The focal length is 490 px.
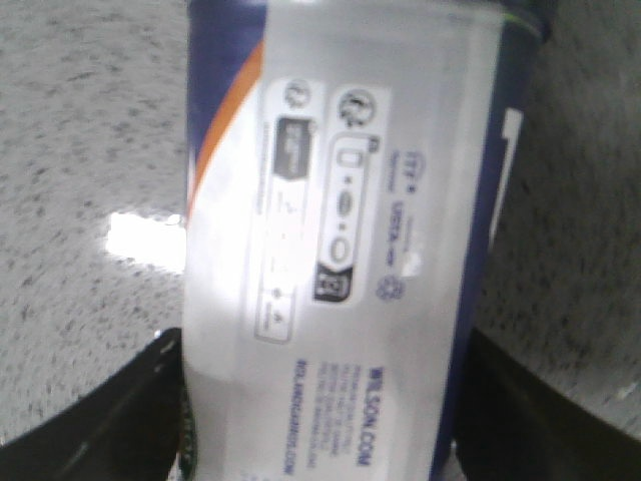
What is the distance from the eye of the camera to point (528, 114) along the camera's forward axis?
6.02 inches

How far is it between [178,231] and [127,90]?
0.050 metres

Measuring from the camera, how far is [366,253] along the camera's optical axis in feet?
0.239

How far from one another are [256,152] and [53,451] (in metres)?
0.048

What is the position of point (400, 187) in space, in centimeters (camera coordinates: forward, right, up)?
(7.2, 1.2, 0.6)

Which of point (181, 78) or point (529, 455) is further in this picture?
point (181, 78)

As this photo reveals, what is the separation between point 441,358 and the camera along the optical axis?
0.080 meters

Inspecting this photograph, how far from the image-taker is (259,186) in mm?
73

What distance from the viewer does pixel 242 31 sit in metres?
0.070

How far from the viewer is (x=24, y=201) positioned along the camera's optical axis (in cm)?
17.7

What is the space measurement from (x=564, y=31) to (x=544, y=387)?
11.4 cm

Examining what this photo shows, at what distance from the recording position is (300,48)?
69 mm

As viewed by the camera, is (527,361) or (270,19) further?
(527,361)

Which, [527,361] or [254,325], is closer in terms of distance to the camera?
[254,325]

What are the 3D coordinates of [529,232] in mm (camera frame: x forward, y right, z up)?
(158, 68, -1)

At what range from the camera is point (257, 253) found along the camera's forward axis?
75 mm

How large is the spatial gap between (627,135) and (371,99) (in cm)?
11.9

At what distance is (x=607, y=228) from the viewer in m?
0.156

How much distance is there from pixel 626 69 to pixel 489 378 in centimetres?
11.3

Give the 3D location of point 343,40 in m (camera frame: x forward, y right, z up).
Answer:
(0.068, 0.004, 0.026)
